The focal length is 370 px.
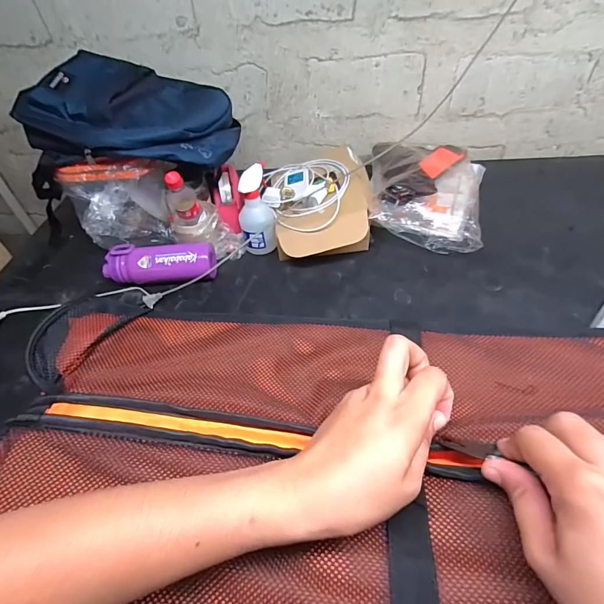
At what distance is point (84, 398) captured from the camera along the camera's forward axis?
0.292 m

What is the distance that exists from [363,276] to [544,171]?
66.7cm

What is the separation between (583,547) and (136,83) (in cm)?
103.1

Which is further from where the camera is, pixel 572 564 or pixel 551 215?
pixel 551 215

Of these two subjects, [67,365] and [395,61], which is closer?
[67,365]

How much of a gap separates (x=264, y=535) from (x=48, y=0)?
127.8cm

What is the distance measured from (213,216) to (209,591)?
2.341ft

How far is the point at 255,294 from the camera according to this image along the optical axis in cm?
78.4

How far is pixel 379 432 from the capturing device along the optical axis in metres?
0.215

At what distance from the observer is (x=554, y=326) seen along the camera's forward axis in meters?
0.673

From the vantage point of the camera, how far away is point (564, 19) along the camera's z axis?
2.839 ft

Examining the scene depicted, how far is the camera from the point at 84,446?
257 mm

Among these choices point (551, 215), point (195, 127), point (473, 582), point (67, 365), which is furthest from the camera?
point (551, 215)

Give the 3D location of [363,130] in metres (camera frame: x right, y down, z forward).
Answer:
(0.179, -0.497, 1.079)

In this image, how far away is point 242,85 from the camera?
1.028 metres

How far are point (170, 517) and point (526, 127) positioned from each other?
1244 millimetres

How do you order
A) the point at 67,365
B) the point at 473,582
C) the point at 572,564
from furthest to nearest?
the point at 67,365, the point at 473,582, the point at 572,564

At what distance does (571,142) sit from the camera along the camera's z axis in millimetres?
1050

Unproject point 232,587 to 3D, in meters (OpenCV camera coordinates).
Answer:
(-0.040, 0.164, 0.215)

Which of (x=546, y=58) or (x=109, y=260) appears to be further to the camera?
(x=546, y=58)

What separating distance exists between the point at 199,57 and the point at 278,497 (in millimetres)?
1110

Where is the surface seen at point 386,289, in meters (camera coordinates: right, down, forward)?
(0.174, -0.026, 0.775)

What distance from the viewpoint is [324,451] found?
219mm
